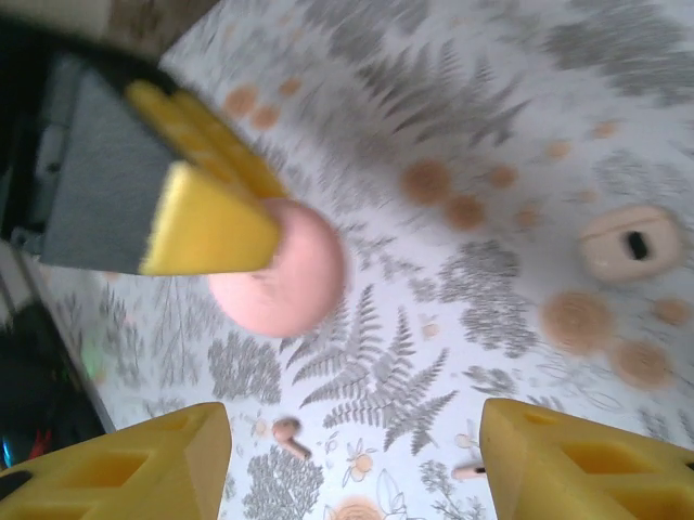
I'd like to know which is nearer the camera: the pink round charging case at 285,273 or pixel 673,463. pixel 673,463
